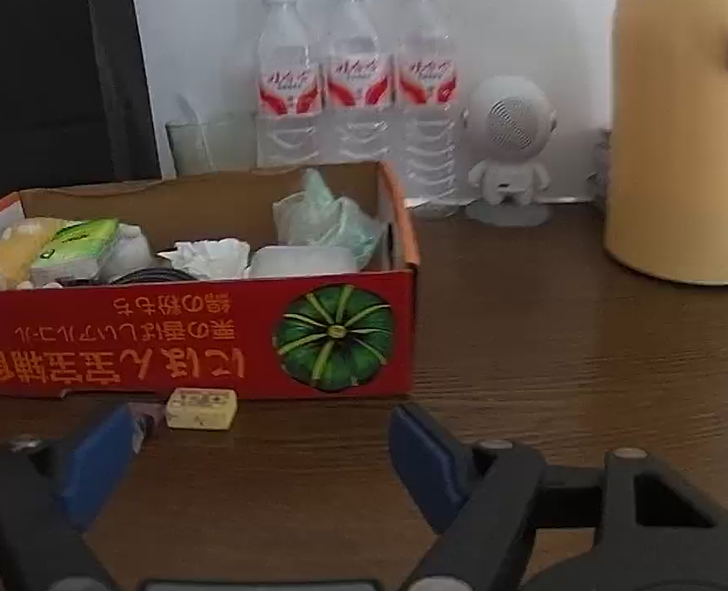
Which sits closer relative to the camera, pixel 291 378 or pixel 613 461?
pixel 613 461

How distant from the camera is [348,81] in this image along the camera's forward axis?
1.682 ft

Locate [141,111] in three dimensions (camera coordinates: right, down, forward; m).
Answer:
(-0.212, -0.178, 0.549)

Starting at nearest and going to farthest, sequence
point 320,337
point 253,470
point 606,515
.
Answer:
1. point 606,515
2. point 253,470
3. point 320,337

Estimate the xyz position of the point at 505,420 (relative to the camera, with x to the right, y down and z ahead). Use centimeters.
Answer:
(6.9, 6.0, 28.9)

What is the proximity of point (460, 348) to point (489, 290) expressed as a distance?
84 mm

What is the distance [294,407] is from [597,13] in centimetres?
48.6

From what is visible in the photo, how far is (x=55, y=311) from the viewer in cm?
28.2

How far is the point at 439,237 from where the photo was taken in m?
0.523

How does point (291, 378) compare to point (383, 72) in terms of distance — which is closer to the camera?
point (291, 378)

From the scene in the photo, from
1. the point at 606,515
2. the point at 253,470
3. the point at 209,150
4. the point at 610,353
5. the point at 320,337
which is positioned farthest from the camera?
the point at 209,150

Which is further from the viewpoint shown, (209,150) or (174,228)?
(209,150)

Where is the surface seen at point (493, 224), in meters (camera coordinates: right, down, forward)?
(0.118, -0.062, 0.548)

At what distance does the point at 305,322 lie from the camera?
28.8cm

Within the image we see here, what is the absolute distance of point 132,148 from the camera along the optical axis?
1.712 ft

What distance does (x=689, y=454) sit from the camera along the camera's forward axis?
25.2 centimetres

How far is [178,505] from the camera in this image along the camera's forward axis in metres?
0.241

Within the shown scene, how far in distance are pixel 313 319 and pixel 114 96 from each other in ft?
1.061

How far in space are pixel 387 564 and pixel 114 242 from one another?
0.954 ft

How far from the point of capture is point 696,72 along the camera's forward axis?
0.356 metres

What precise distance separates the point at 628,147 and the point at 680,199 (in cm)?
5.8

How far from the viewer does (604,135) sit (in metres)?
0.562

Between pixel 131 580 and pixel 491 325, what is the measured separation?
25.5 cm
